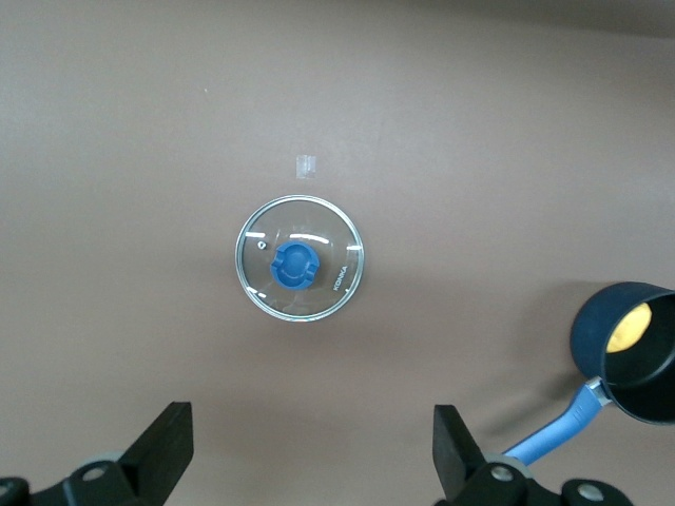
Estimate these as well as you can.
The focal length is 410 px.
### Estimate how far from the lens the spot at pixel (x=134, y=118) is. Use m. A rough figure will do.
Approx. 0.53 m.

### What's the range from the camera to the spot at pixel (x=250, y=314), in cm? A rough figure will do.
Approx. 57 cm.

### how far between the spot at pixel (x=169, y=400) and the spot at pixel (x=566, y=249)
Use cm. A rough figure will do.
Approx. 60 cm.

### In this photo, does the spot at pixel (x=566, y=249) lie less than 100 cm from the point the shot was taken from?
Yes.

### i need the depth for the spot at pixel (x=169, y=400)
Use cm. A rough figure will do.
Approx. 59 cm.

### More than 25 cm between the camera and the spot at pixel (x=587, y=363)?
Yes.

